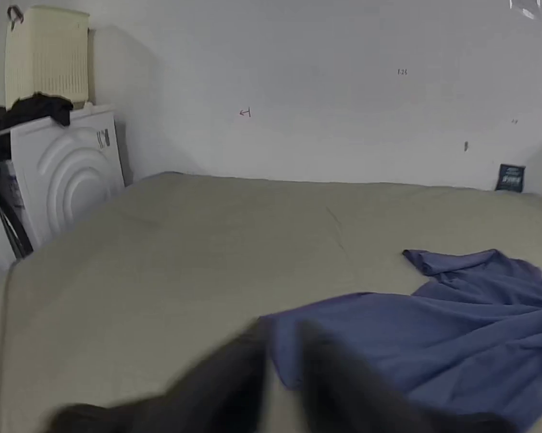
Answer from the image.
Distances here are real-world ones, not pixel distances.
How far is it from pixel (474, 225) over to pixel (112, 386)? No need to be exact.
0.94 metres.
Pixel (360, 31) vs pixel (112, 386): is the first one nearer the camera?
No.
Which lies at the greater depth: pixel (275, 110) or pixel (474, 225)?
Pixel (275, 110).
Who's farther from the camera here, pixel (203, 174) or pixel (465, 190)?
Pixel (203, 174).
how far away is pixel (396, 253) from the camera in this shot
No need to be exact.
0.58 metres.
